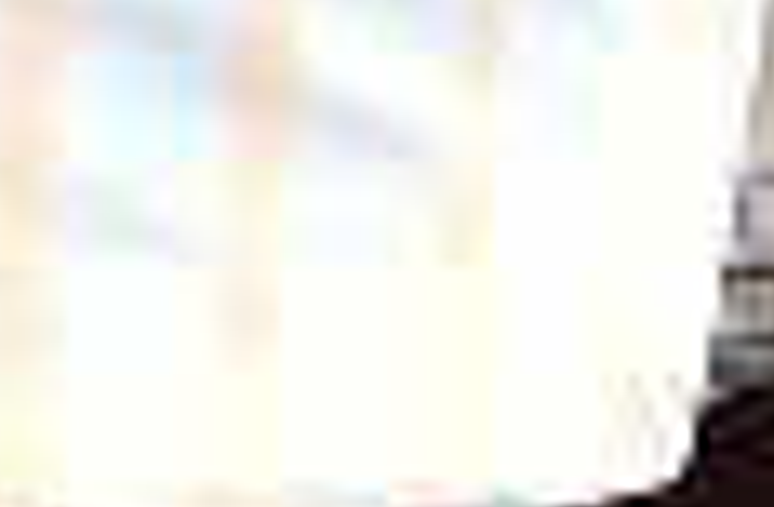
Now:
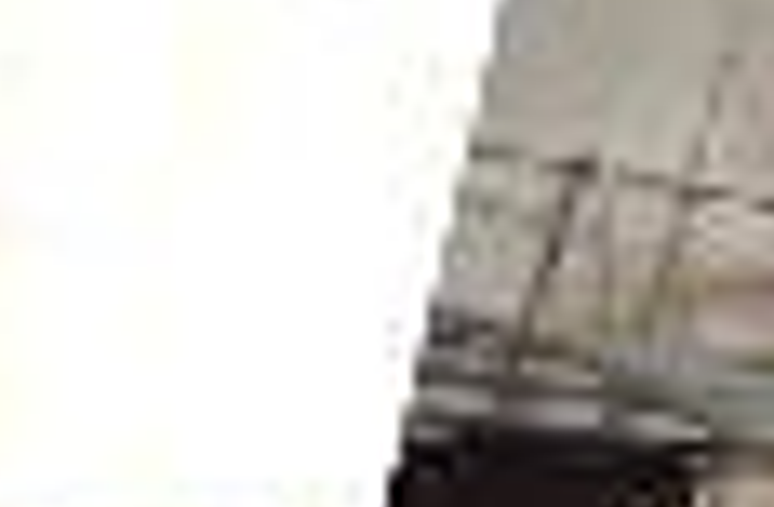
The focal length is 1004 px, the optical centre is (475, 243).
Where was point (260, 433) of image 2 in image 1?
[590, 335]
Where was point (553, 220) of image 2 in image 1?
hidden
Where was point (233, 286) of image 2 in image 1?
[532, 175]
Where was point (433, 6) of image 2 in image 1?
out of view
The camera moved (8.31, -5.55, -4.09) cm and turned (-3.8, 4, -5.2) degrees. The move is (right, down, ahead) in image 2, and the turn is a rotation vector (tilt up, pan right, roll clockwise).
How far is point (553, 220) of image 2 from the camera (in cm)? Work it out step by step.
In image 1: hidden, so can't triangulate
Depth by eye ~ 126.4 cm
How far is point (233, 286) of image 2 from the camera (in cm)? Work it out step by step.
In image 1: (532, 175)
Lens distortion: small
Without the rotation = (532, 175) rotated by (3.8, -4, 5.2) degrees = (471, 110)
Disparity in x = 471 - 233 = 238 px
Pixels from centre = 471 - 475 = -4 px
Depth = (focal length * move right - pixels from centre * move ahead) / disparity = (1004 * 8.31 - (-4) * (-4.09)) / 238 = (8343.24 - 16.36) / 238 = 8326.88 / 238 = 35.0 cm
